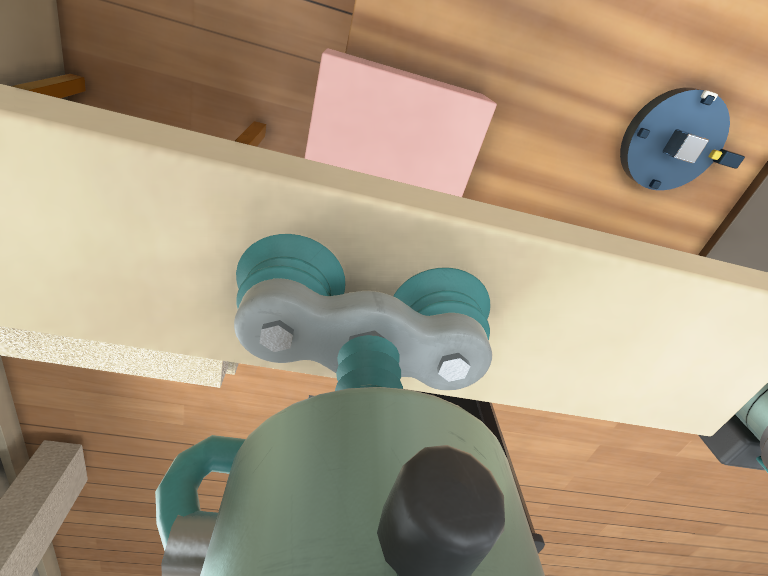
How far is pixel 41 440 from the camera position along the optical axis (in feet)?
6.25

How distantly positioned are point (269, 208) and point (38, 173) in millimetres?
58

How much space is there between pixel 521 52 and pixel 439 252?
17.15 inches

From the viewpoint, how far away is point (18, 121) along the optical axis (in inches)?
4.01

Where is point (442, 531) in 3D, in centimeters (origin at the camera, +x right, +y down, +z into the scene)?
(0.6, 2.3, 4.0)

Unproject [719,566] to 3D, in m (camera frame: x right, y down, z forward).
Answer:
(2.264, 1.879, 2.880)

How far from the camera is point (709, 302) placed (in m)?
0.14

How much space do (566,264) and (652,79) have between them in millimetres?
487

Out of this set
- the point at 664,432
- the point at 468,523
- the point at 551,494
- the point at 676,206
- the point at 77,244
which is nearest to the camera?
the point at 468,523

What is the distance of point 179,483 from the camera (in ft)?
0.23

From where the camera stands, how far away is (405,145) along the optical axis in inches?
17.76

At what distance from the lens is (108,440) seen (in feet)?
6.31

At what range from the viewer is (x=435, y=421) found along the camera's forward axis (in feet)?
0.21

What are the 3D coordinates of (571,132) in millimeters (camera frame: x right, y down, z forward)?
(224, -186, 511)

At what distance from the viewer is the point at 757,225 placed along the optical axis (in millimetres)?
573

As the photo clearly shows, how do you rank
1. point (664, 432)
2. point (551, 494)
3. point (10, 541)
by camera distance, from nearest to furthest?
1. point (10, 541)
2. point (664, 432)
3. point (551, 494)

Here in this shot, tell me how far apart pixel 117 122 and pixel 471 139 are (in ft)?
1.28

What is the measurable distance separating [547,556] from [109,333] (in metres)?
3.26

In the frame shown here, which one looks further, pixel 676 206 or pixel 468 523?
pixel 676 206

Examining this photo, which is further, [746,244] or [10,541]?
[10,541]

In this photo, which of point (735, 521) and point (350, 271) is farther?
point (735, 521)

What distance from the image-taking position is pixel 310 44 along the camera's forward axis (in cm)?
112.4

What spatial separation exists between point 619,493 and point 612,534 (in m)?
0.44
